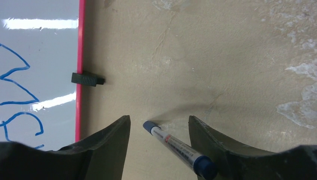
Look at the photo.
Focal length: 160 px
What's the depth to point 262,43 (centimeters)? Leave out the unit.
14.9
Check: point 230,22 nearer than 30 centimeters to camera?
yes
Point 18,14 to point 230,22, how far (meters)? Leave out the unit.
0.235
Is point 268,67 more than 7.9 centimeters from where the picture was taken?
yes
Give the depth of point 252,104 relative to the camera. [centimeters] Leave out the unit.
16.0
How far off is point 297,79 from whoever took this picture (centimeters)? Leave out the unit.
14.2
